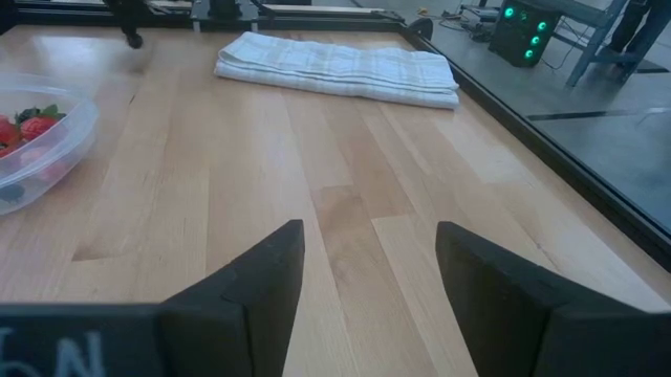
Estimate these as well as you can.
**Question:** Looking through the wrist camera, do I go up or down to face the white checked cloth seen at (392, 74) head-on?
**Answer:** up

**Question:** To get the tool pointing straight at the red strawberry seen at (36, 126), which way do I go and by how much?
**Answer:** 27.3 cm to the left / 0.1 cm up

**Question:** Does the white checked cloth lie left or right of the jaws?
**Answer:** right

